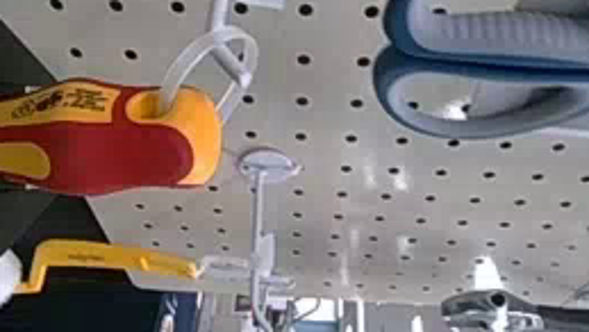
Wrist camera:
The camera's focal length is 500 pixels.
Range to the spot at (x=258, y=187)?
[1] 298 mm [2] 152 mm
[1]
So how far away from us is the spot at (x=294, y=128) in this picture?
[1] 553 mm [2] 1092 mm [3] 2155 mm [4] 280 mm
[4]
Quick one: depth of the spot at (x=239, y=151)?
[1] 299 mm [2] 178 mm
[1]
